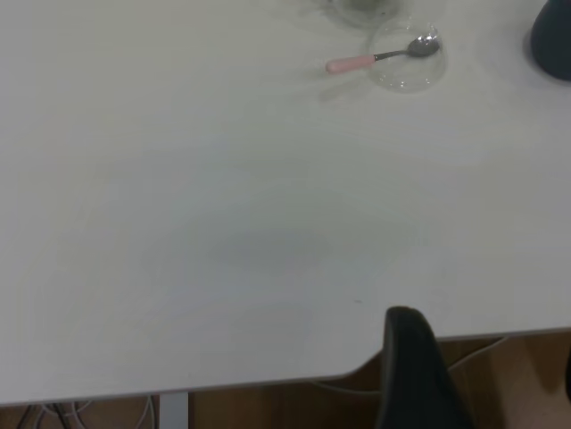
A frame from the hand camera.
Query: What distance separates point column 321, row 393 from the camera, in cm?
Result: About 117.0 cm from the camera.
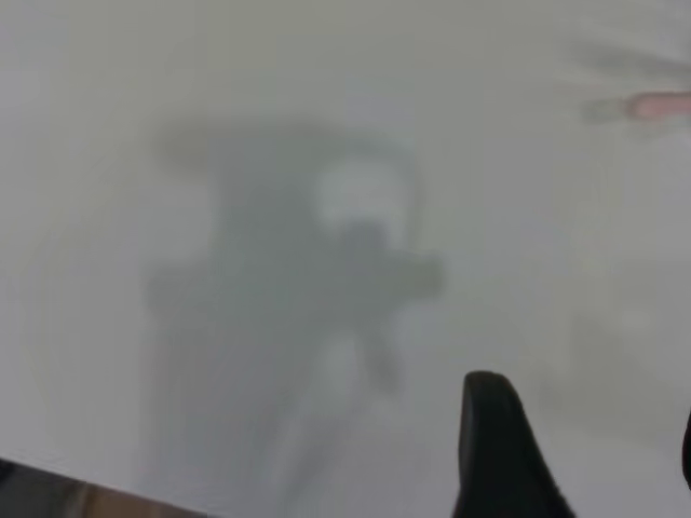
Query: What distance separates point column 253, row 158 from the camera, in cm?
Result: About 36.2 cm from the camera.
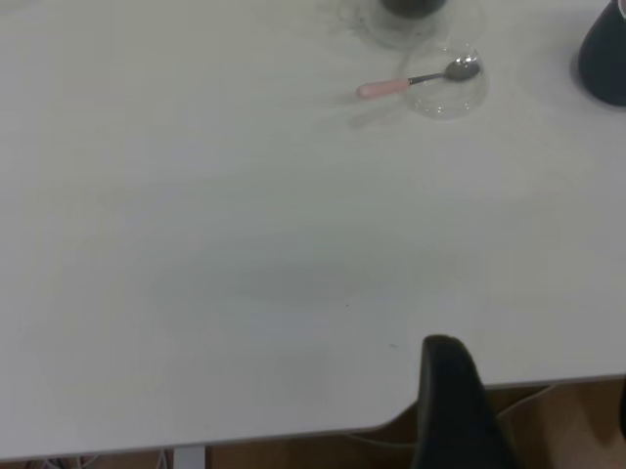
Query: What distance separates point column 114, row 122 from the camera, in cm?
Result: About 56.6 cm from the camera.
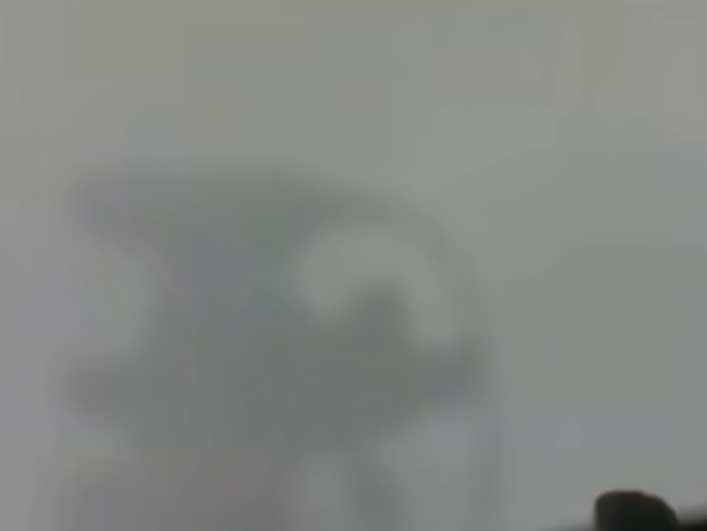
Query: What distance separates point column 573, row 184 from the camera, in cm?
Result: About 51.1 cm from the camera.
